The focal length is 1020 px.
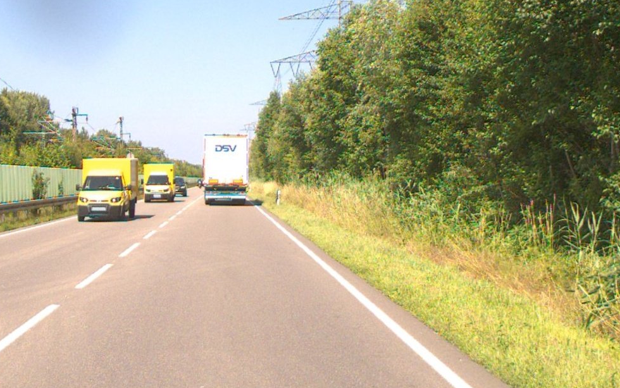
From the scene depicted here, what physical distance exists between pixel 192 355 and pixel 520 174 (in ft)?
47.0

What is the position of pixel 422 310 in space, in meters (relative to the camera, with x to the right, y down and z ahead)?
(1.28, 1.27, 11.80)

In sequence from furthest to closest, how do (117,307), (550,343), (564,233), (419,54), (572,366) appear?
(419,54) > (564,233) > (117,307) > (550,343) > (572,366)

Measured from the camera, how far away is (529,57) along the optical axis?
70.2 ft

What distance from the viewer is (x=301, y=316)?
11.7m

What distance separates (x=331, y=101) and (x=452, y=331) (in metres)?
41.7

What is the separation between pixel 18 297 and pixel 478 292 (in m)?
5.99

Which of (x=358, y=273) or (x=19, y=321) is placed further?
(x=358, y=273)

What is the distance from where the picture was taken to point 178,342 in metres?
9.63

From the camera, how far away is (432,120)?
104ft

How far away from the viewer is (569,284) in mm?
12778

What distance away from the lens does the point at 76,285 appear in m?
14.5

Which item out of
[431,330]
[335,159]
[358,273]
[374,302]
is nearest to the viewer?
[431,330]

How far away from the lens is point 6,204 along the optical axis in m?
32.0

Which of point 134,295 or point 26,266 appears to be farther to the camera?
point 26,266

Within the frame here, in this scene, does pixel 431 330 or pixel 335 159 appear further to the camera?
pixel 335 159

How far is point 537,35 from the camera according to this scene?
63.4 feet

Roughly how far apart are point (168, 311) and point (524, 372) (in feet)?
16.9

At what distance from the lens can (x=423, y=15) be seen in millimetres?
30700

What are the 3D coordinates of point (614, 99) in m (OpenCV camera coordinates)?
(5.17, -1.53, 17.75)

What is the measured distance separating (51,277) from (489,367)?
905 centimetres

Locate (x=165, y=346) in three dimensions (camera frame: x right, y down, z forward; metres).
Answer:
(-1.34, 1.35, 9.40)

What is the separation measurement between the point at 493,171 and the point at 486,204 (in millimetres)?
931
